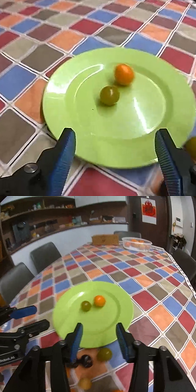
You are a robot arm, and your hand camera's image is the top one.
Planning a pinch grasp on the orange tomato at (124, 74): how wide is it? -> 0.031 m
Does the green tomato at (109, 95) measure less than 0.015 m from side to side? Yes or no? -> no
